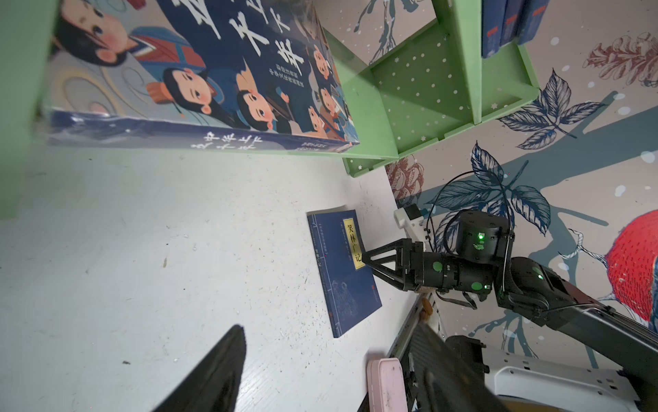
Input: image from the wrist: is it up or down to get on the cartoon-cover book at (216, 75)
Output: up
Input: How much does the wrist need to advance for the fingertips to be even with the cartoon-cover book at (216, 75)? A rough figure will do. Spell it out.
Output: eighty-six millimetres
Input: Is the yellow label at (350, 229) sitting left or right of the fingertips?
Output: right
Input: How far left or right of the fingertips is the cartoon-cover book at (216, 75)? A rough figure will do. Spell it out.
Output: sixty-one millimetres to the left
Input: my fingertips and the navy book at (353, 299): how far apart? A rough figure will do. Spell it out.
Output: three hundred thirty-nine millimetres
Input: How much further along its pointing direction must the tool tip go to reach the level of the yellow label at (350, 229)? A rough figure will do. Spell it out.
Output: three hundred twenty-eight millimetres
